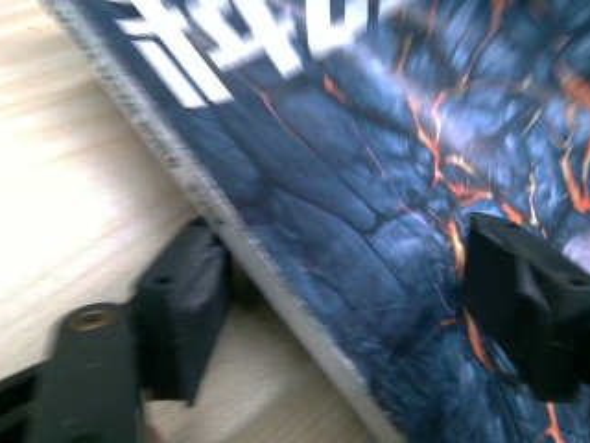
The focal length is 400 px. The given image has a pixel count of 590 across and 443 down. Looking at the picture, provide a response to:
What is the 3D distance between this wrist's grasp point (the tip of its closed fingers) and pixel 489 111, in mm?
56

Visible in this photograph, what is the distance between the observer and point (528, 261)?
0.229 ft

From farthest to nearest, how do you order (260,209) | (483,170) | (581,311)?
(483,170) > (260,209) > (581,311)

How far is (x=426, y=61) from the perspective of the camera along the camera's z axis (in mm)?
114

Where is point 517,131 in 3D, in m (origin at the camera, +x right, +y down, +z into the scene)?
(0.065, -0.026, 0.114)

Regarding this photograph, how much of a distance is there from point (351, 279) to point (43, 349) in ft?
0.21

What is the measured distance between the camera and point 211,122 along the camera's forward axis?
93mm

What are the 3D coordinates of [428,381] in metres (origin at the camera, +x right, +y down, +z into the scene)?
(0.030, 0.036, 0.089)

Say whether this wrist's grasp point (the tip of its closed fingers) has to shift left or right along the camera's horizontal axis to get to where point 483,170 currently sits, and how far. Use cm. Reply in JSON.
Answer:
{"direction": "right", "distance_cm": 3.5}

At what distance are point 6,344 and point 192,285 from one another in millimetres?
44

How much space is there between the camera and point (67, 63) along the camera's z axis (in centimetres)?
11.5

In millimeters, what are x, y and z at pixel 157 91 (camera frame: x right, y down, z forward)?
(-34, -32, 99)

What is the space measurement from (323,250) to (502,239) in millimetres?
36

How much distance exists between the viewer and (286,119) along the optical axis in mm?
93

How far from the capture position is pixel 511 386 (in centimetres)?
8.0

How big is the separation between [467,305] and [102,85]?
4.41 inches

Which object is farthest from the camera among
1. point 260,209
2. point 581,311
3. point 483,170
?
point 483,170

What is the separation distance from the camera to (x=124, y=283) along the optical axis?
0.09 metres

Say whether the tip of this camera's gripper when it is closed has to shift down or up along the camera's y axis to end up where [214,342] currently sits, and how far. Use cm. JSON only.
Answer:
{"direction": "down", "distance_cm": 1.8}

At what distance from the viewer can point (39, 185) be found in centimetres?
9.7

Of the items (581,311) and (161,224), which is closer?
(581,311)

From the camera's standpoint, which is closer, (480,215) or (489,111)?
(480,215)

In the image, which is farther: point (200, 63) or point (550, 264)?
point (200, 63)

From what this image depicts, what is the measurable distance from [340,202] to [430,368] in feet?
0.14

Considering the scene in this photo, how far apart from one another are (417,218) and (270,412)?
5.5 cm

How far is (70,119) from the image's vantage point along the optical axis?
107mm

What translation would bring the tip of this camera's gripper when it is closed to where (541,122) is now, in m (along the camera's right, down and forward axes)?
(0.060, -0.037, 0.007)
